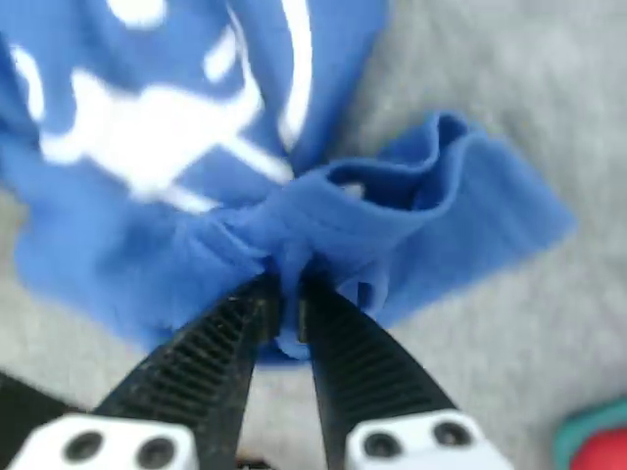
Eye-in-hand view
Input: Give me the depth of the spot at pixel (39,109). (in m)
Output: The spot at pixel (39,109) sits about 0.121 m away.
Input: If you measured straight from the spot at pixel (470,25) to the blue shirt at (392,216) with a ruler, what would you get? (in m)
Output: They're about 0.046 m apart.
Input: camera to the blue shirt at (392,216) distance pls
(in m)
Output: Its depth is about 0.103 m.
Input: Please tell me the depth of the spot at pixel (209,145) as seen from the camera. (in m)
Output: Close to 0.122 m.
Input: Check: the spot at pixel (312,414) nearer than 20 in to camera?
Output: yes
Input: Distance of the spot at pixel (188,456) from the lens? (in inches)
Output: Close to 2.8 in.
